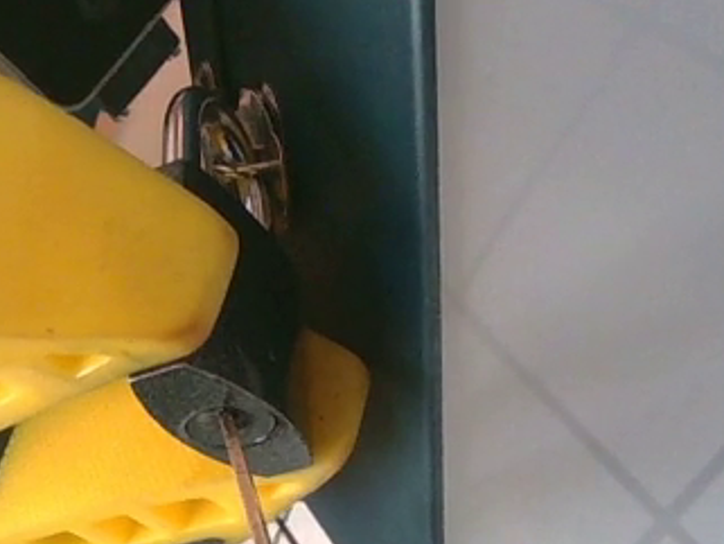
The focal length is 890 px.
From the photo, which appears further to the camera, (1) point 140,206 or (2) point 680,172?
(2) point 680,172

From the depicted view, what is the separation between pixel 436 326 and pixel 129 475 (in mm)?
48

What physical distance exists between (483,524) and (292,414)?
0.04m

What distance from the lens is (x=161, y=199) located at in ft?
0.30

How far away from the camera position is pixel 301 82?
11.6 centimetres

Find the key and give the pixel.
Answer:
[262,527]

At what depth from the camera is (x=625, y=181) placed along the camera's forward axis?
11.2cm

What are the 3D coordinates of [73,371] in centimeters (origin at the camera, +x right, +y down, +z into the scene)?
(-3.0, 1.0, 8.9)

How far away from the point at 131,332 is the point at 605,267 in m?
0.06

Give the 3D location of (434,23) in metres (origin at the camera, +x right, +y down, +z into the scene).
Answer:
(0.007, -0.025, 0.092)

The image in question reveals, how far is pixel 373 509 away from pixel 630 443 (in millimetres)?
39

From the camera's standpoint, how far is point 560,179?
107 mm

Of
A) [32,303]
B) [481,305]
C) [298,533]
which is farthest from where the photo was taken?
[298,533]

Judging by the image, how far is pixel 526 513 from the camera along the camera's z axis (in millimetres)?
129

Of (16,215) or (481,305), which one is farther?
(481,305)

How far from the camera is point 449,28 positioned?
9.3 cm

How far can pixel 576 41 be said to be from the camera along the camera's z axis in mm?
101

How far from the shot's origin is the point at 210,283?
0.09 m
